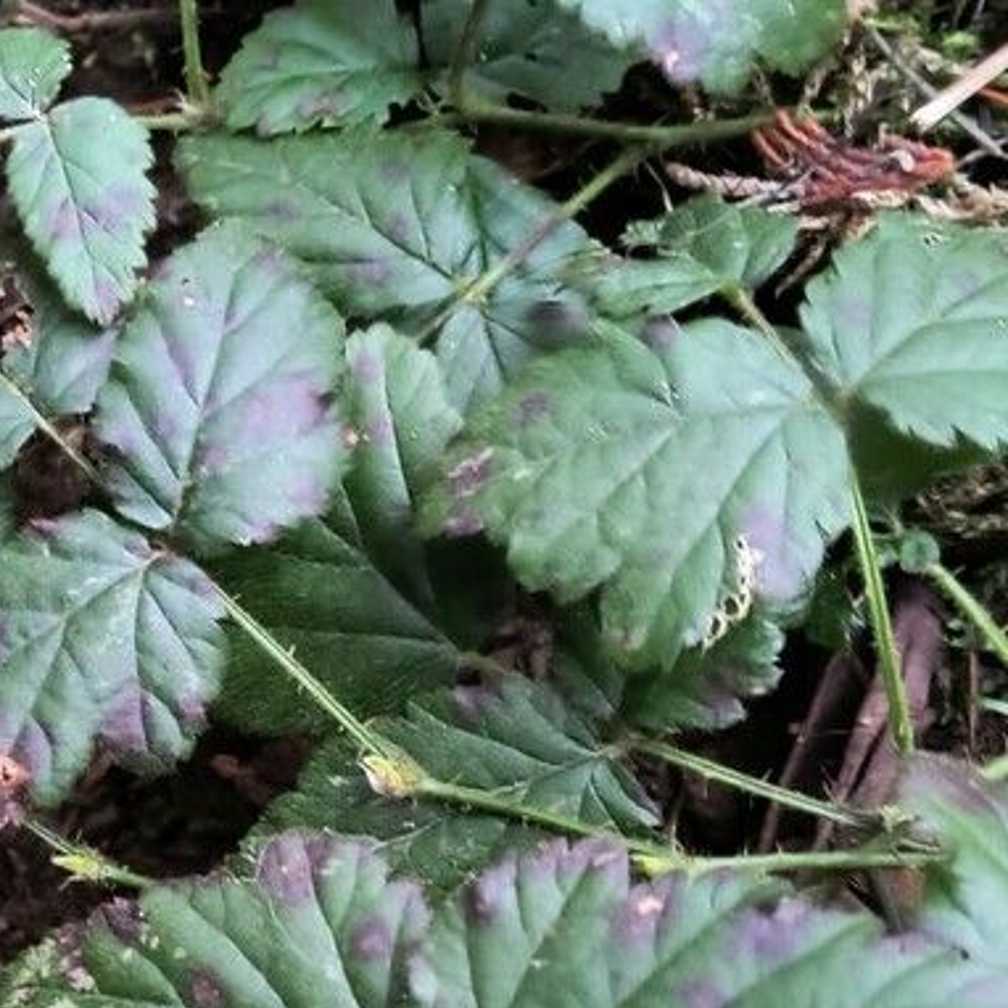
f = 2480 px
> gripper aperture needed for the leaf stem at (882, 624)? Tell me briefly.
About 2 millimeters.
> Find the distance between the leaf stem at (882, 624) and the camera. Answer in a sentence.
The camera is 292 millimeters from the leaf stem at (882, 624).
